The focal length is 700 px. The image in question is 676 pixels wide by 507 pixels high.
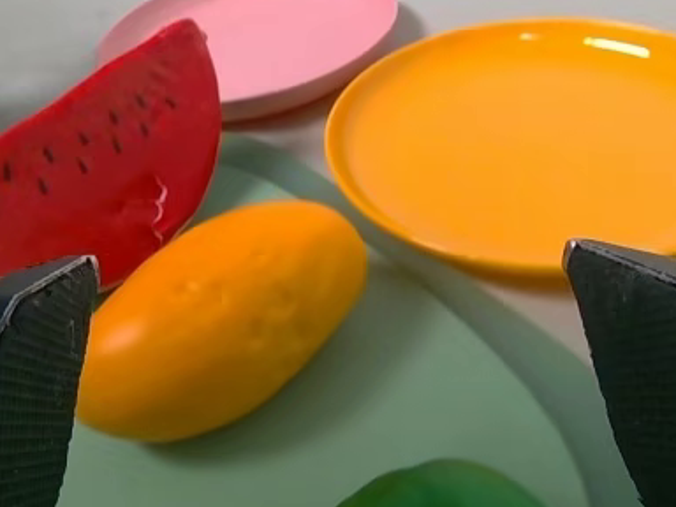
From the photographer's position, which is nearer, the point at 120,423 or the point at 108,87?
the point at 120,423

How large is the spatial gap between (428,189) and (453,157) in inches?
1.02

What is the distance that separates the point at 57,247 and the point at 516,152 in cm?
20.5

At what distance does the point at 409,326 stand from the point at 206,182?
0.117m

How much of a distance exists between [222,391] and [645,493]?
0.442 ft

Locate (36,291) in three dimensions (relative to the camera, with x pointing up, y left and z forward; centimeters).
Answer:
(-0.4, 3.5, 7.7)

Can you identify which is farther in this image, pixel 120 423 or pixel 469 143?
pixel 469 143

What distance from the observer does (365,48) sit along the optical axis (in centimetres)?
41.4

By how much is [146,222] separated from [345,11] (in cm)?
24.4

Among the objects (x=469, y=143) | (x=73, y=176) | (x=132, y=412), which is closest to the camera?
(x=132, y=412)

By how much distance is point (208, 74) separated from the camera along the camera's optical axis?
1.021ft

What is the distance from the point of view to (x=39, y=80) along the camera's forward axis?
464 millimetres

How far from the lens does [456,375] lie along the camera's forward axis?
0.241 meters

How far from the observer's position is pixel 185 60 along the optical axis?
30.3 centimetres

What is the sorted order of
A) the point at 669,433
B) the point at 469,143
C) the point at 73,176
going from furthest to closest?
1. the point at 469,143
2. the point at 73,176
3. the point at 669,433

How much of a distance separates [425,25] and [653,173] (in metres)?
0.205

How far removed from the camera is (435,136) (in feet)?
1.115

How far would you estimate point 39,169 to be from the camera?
261mm

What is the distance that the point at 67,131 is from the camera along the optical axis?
0.880ft

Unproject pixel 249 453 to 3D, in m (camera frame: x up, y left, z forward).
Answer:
(-0.065, 0.029, 0.228)

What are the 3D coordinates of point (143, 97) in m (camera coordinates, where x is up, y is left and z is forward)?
(0.067, 0.083, 0.289)

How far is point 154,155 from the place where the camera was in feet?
0.956

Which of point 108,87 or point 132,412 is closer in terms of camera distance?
point 132,412
